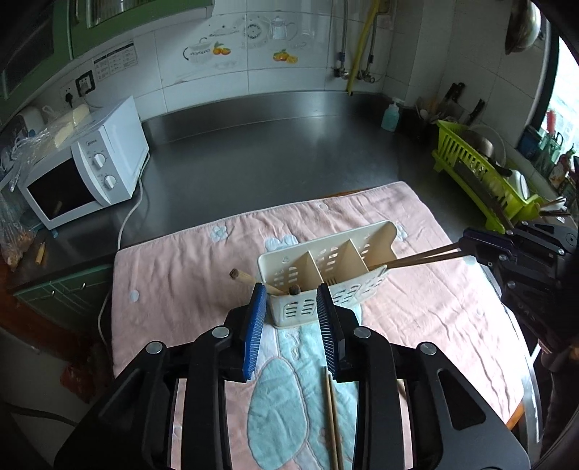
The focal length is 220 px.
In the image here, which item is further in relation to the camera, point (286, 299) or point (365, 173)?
point (365, 173)

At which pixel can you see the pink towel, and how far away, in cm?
(174, 289), 36.9 cm

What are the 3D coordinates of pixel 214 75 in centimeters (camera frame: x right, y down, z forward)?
(-28.4, -58.6, 63.4)

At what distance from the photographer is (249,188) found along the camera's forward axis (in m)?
0.559

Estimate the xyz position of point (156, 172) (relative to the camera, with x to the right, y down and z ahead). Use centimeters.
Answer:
(-44.1, -20.0, 61.4)

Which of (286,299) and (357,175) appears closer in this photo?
(286,299)

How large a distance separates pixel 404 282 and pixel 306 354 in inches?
9.24

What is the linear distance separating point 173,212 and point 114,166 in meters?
0.220

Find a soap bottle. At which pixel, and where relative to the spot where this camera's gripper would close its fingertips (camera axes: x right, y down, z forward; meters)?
[391,116], offset (0.438, -0.549, 0.678)

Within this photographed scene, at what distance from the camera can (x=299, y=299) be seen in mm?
247

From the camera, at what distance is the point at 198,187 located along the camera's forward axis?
1.851 feet

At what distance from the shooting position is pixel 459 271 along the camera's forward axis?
0.407 m

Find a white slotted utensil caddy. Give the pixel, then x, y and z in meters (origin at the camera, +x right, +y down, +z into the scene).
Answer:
(325, 267), at (0.053, 0.052, 0.340)

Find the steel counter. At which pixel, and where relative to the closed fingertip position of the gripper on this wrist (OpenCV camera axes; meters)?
(275, 144), offset (-0.055, -0.335, 0.579)

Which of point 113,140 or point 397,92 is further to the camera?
point 397,92

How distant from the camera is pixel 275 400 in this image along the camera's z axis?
0.266 m

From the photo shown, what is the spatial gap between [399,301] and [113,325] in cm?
55.7

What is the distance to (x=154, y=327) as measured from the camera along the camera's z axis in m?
0.319

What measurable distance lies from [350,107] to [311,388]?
3.492 ft

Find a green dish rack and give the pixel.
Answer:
[485,180]

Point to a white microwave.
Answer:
(83, 169)

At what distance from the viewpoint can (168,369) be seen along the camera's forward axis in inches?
2.39

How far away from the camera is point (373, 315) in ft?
1.166
